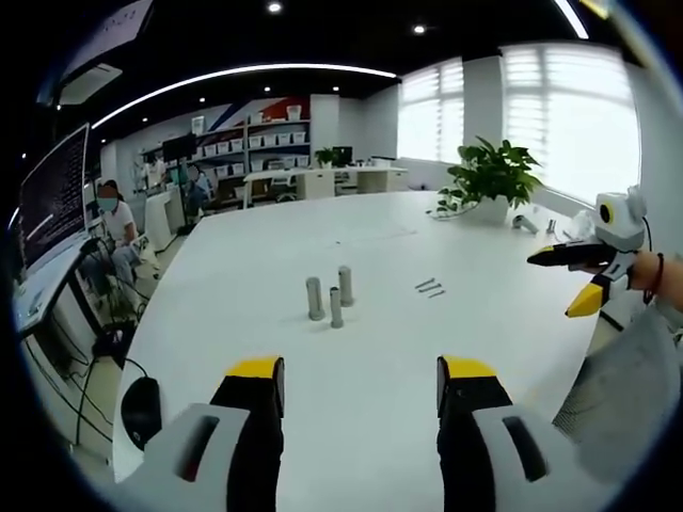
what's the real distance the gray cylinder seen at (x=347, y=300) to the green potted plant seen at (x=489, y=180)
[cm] 74.0 centimetres
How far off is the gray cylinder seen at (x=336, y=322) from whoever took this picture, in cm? 31.4 centimetres
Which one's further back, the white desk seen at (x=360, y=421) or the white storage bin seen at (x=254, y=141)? the white storage bin
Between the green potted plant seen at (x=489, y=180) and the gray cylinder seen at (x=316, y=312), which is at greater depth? the green potted plant
